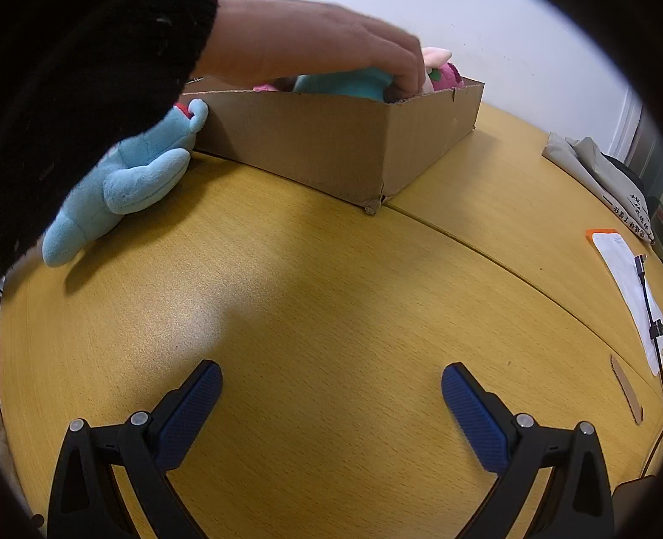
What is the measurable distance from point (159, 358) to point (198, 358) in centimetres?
2.6

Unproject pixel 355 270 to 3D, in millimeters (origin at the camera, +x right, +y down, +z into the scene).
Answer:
(14, 0, 156)

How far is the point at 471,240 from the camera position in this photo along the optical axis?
17.5 cm

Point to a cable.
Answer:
[655,331]

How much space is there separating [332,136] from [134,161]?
170 mm

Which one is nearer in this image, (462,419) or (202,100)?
(462,419)

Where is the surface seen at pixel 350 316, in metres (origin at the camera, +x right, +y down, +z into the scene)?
(0.010, 0.025, 0.136)

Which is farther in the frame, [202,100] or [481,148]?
[481,148]

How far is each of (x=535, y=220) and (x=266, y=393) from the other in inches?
10.81

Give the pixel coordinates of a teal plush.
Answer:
(350,84)

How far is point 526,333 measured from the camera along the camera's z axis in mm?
125

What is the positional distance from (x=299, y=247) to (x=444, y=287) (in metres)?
0.10

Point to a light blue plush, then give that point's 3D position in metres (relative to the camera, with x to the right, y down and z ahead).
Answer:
[129,179], at (-0.154, -0.072, 0.148)

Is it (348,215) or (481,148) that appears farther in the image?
(481,148)

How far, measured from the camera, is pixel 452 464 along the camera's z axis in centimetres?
8.4

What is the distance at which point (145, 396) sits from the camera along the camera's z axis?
101mm

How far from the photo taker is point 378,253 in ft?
0.54

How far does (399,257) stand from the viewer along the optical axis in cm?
16.3

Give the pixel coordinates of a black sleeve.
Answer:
(74,99)

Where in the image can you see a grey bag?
[601, 179]

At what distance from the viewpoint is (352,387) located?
11.1cm

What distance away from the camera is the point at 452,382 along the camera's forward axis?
0.10 meters
